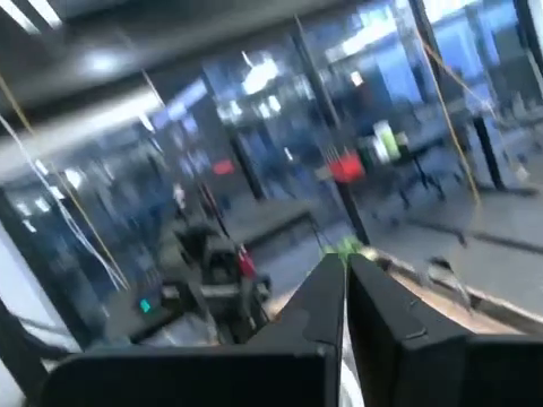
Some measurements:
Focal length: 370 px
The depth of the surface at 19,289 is 3.187 meters.
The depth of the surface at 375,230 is 3.688 meters.
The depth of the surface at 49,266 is 3.323 meters.
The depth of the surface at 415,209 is 3.751 meters.
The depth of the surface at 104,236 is 3.381 meters.
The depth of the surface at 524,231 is 2.429 meters.
